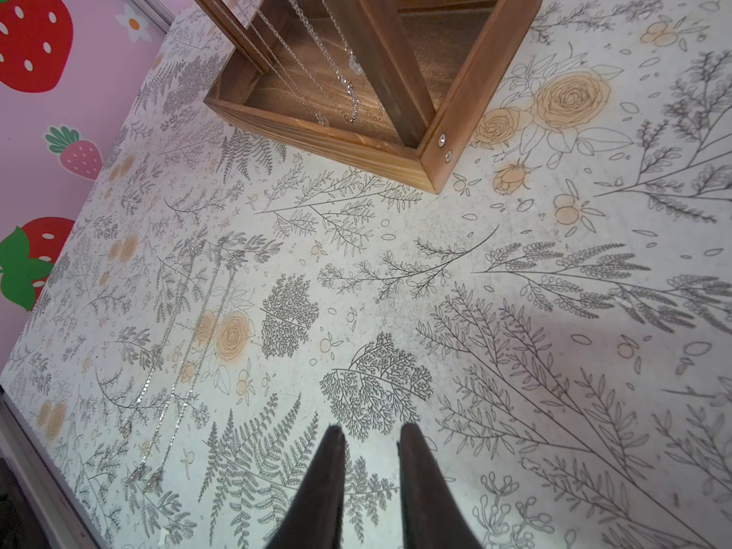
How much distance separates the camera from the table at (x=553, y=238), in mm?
About 166 millimeters.
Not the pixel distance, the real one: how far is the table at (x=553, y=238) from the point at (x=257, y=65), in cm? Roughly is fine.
About 37 centimeters.
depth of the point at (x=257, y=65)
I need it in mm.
About 358 millimeters.
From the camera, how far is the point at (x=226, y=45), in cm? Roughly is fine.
About 46 centimeters.
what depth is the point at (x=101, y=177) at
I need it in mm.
About 556 millimeters.
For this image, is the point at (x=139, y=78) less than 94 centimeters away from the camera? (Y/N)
Y.
